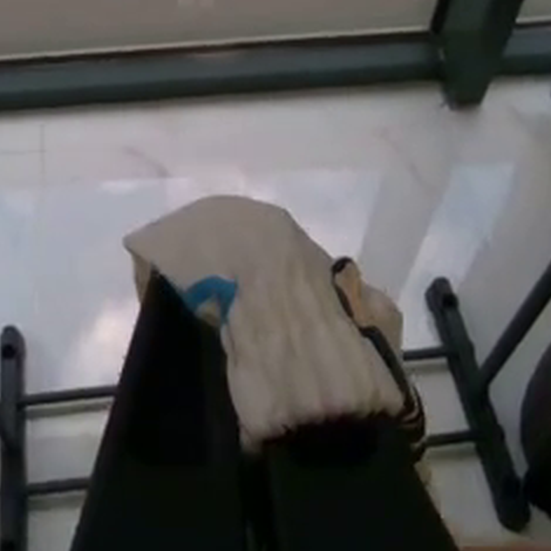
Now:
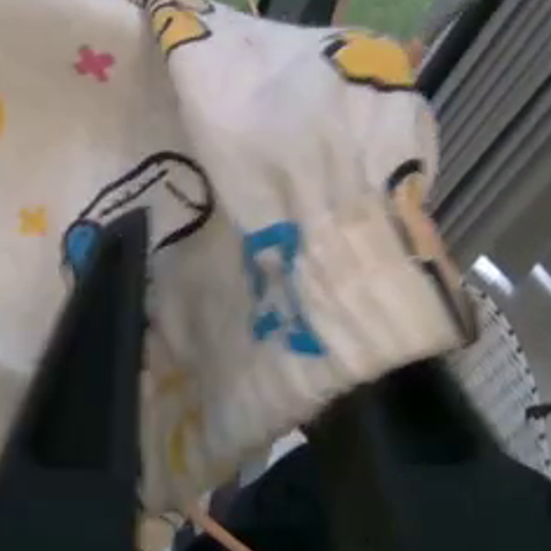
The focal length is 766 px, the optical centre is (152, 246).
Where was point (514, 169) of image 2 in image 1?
out of view
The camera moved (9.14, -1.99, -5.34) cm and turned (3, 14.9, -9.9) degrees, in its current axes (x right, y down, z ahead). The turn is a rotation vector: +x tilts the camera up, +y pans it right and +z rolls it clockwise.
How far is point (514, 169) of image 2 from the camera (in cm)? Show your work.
Same point in image 1: out of view, so can't triangulate
Depth by eye ~ 160.4 cm
